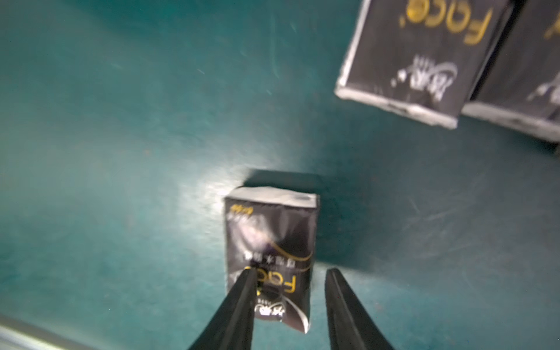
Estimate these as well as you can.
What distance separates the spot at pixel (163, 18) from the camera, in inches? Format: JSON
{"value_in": 4.2}
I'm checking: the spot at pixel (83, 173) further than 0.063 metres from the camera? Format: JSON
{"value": true}
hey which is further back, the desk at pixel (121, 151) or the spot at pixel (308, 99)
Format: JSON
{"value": "desk at pixel (121, 151)"}
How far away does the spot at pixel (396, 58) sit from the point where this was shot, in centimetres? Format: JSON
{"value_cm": 7.2}
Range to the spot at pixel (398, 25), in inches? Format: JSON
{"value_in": 2.8}
